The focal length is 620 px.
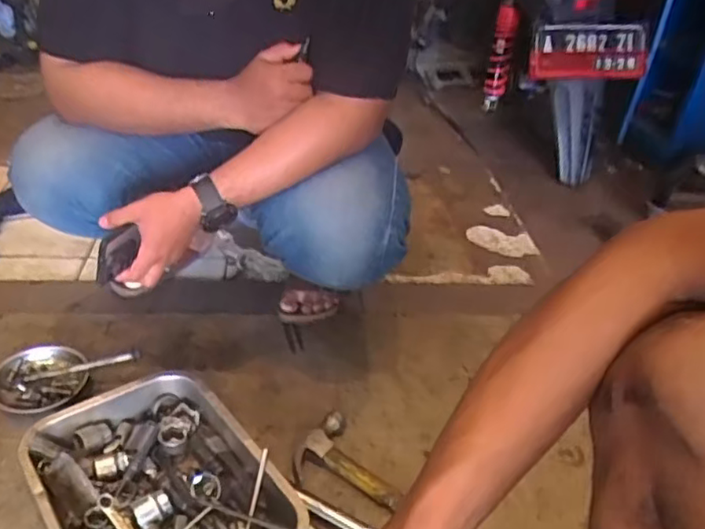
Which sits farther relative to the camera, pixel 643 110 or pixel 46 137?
pixel 643 110

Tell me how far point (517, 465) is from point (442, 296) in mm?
873

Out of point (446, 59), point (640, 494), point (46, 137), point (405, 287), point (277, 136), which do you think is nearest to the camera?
point (640, 494)

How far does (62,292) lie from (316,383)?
1.881ft

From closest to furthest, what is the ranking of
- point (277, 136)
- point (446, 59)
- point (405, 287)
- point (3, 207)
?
1. point (277, 136)
2. point (405, 287)
3. point (3, 207)
4. point (446, 59)

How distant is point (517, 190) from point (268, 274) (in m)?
0.72

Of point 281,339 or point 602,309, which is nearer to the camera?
point 602,309

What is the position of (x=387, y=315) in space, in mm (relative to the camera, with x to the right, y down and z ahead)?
(62, 95, 1139)

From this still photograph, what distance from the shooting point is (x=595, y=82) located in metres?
1.61

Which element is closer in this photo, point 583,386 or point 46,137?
point 583,386

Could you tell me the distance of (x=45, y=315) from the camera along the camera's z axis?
107.4 centimetres

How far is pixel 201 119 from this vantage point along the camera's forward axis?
869 mm

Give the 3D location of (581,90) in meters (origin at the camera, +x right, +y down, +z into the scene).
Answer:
(0.539, -0.407, 1.606)

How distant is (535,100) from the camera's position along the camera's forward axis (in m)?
2.10

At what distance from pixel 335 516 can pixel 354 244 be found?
13.75 inches

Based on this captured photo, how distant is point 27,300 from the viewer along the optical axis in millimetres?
1142

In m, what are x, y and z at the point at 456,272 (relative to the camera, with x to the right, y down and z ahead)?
(0.206, 0.019, 1.295)

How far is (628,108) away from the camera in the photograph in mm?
1737

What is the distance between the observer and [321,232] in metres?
0.83

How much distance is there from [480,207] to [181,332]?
2.777 ft

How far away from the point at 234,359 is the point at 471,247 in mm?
625

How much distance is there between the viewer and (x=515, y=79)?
1992 mm

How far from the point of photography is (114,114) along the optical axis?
89.2 cm
